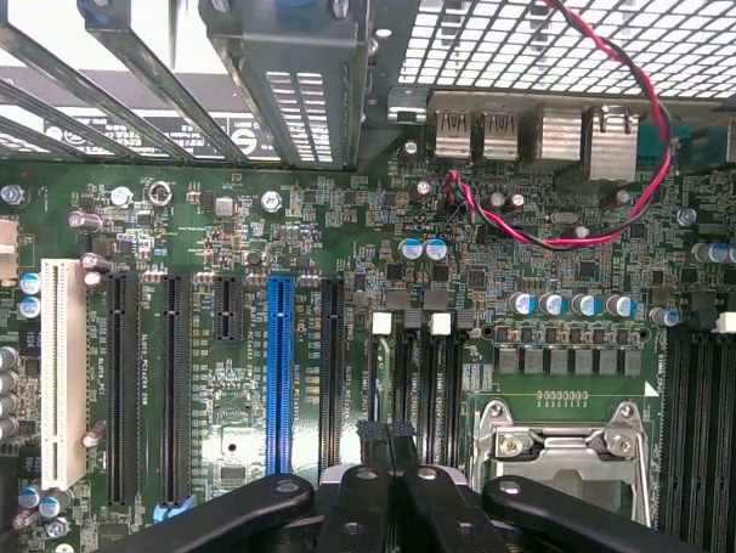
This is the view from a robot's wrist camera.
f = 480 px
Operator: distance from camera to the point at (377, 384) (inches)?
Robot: The point at (377, 384) sits about 7.5in away.
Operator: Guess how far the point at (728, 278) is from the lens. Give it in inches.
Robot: Its depth is about 7.9in.
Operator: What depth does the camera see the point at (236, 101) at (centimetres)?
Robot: Approximately 11.9cm.
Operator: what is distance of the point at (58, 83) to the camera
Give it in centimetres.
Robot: Approximately 11.0cm.
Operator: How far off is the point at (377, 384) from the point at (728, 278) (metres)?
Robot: That's roughly 0.155m.
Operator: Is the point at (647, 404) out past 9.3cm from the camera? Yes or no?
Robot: yes
